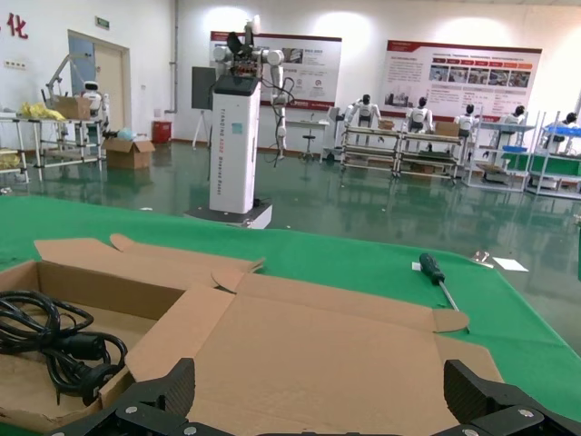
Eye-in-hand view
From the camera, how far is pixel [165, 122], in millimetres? 6949
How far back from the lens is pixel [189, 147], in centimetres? 716.7
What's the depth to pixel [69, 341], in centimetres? 34.9
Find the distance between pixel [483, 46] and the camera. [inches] 236.8
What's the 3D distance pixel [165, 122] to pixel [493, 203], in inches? 231.9
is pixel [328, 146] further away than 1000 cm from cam no
